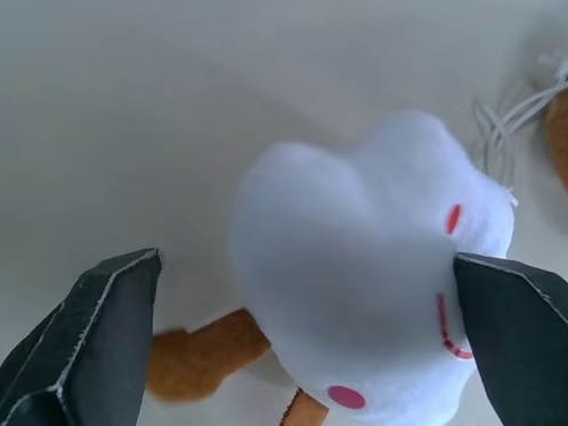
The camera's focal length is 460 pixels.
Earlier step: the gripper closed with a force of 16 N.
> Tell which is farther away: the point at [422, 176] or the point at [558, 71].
the point at [558, 71]
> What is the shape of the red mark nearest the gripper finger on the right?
It is a curved line, resembling a smile.
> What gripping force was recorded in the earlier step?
16 N
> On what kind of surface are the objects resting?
A plain, pale surface
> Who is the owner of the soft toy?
The photo cannot tell us that.
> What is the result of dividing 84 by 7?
Dividing 84 by 7 gives 12.
